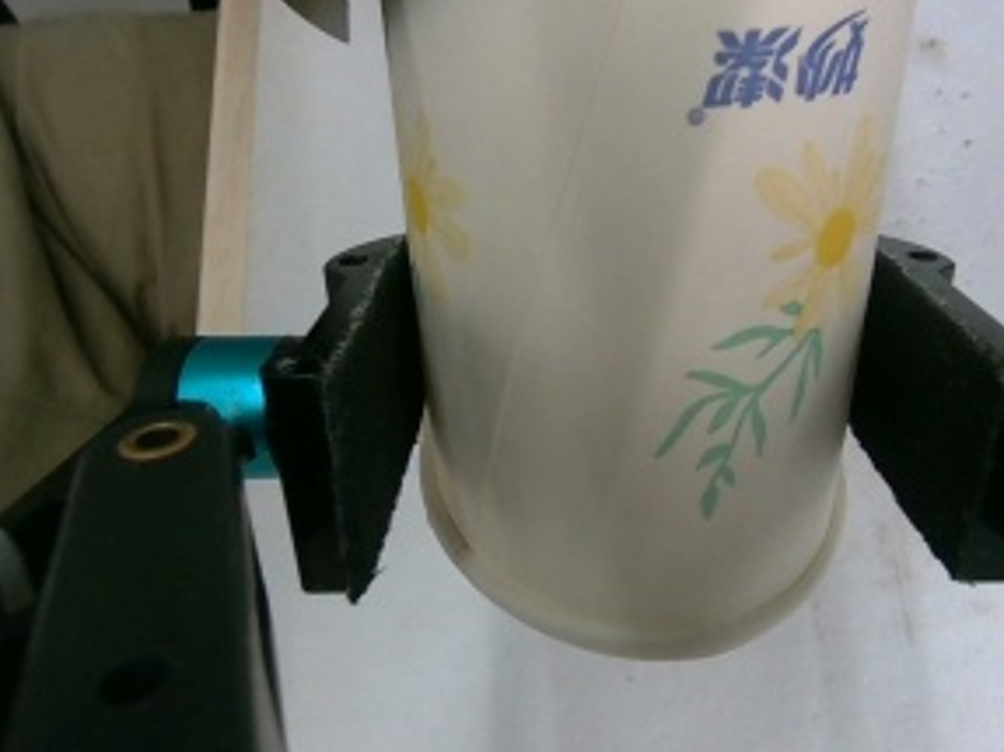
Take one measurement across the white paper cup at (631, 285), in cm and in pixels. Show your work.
Real size: about 5.4 cm
Endpoints: (414, 285), (869, 285)
Apparent size = 869 - 414 = 455 px
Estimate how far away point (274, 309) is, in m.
0.203
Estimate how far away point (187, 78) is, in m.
0.330
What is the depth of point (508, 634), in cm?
18.3
